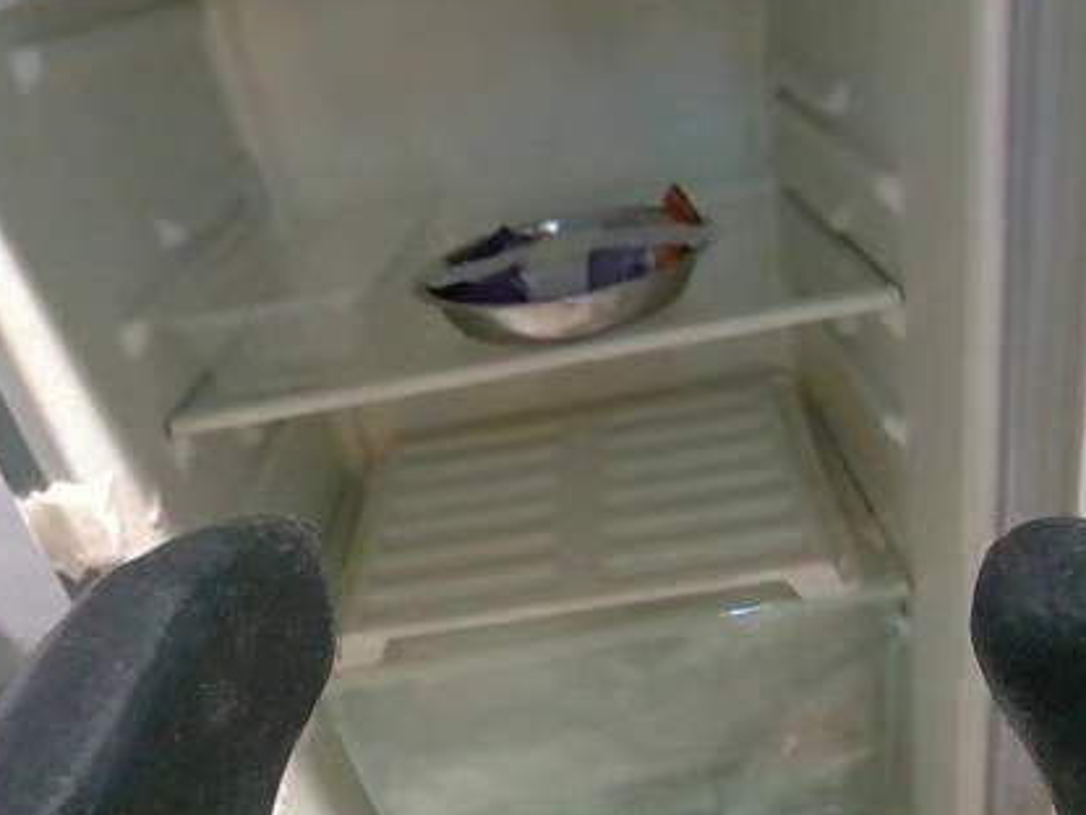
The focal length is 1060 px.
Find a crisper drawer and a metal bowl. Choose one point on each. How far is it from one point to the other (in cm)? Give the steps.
Crisper drawer: at (559, 758), depth ≈ 70.3 cm
Metal bowl: at (559, 278), depth ≈ 56.3 cm
Offset in the image plane ≈ 28.9 cm
Depth offset = 70.3 - 56.3 = 14.0 cm
Distance = √(offset in the image plane² + depth offset²) = √(28.9² + 14.0²) = 32.1 cm
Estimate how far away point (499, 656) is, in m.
0.645
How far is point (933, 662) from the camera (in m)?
0.615
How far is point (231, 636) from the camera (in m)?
0.078
